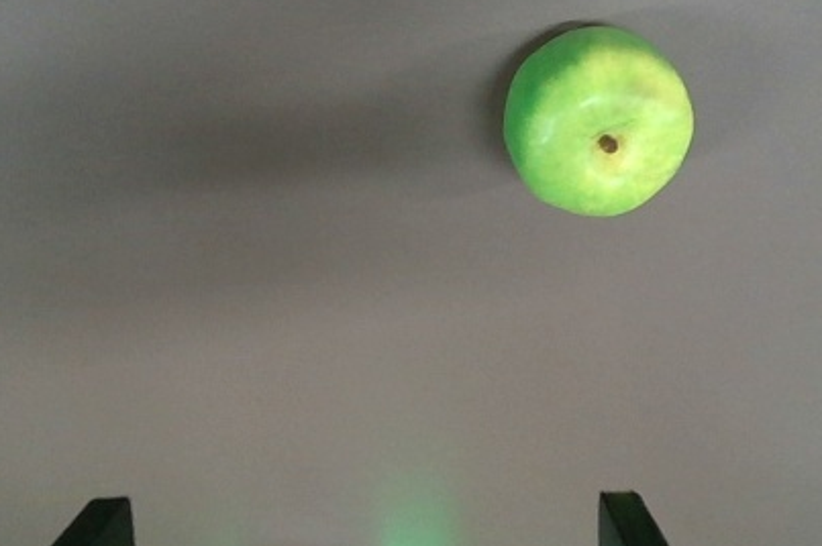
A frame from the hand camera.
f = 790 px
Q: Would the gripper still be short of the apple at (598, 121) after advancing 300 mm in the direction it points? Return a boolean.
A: False
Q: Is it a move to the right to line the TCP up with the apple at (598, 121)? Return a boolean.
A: True
